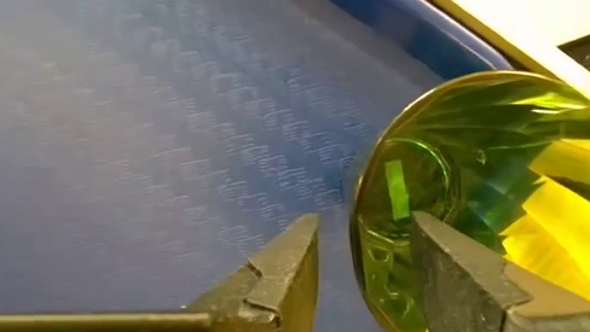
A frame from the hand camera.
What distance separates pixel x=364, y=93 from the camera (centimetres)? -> The range from the camera to pixel x=364, y=93 is 22.0 centimetres.
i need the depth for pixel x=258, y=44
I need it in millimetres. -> The camera sees pixel x=258, y=44 at a depth of 219 millimetres.
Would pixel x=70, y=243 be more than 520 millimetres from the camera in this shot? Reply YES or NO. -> NO.
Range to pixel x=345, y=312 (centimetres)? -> Along the camera's viewing axis, pixel x=345, y=312 is 22.8 centimetres out.
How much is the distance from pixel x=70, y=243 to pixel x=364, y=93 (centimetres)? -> The Euclidean distance from pixel x=70, y=243 to pixel x=364, y=93 measures 18.2 centimetres.
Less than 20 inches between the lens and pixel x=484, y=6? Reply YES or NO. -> YES.
